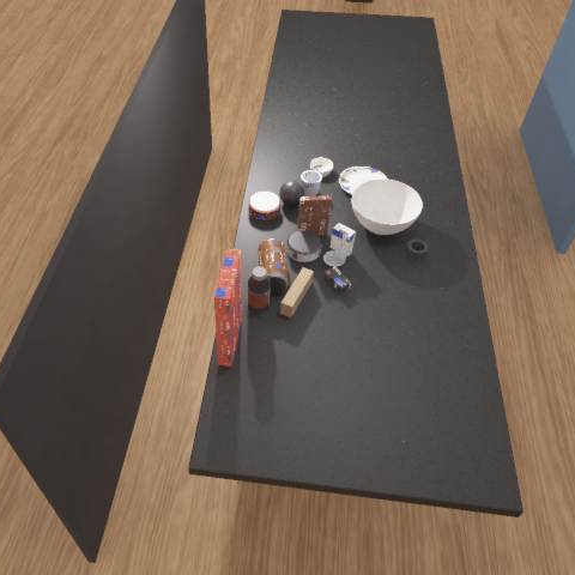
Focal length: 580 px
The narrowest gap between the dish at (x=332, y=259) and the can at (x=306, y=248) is 0.6 inches.
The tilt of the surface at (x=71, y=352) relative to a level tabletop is 90 deg.
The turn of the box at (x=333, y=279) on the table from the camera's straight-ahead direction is 39 deg.
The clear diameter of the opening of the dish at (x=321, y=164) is 2.4 inches.
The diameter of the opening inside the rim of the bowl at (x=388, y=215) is 6.8 inches.
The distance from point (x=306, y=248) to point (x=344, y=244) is 3.7 inches.
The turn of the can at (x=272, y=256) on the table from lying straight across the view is 86 deg.
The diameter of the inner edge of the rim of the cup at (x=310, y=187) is 1.9 inches.
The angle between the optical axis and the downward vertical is 41 deg.
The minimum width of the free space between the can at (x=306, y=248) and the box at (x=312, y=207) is 0.4 inches.
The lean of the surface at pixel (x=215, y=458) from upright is 90 deg.
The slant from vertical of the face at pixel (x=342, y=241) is 0 deg.
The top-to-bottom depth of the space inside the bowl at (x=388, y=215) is 2.9 inches.
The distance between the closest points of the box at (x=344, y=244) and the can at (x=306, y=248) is 0.9 inches.
